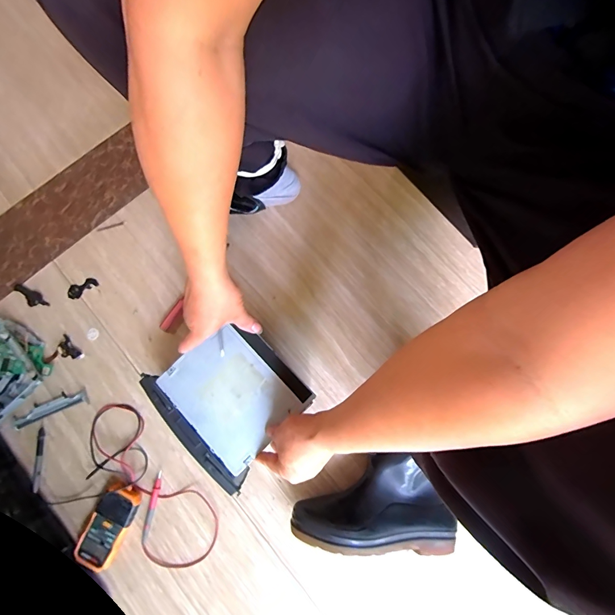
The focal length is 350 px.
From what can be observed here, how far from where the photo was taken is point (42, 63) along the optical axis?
76.8cm

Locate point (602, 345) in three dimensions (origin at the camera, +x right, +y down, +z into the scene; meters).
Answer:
(0.131, 0.017, 0.154)

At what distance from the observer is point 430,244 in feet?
2.157

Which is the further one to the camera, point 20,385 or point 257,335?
point 20,385

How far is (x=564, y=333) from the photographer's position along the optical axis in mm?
164

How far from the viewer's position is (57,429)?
0.600 metres

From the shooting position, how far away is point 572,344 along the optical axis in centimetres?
16.2

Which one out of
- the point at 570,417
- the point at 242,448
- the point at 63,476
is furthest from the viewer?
the point at 63,476

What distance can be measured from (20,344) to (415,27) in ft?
2.430

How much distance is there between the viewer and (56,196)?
693 millimetres

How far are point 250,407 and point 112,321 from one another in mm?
338

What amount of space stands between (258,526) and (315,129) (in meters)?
0.596

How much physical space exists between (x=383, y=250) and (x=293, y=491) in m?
0.457

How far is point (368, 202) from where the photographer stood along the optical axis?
2.240 feet

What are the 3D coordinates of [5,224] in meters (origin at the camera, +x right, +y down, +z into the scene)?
(-0.589, -0.162, 0.674)

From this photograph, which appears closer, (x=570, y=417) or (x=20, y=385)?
(x=570, y=417)

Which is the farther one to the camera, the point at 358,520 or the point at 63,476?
the point at 63,476

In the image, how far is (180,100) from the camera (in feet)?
0.771

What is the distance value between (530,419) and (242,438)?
383 millimetres

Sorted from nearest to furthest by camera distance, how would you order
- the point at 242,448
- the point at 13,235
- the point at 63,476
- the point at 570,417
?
the point at 570,417 → the point at 242,448 → the point at 63,476 → the point at 13,235

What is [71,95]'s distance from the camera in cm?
74.2

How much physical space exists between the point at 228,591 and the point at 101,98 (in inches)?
38.18

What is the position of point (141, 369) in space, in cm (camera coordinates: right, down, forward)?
(-29.7, 11.1, 62.0)
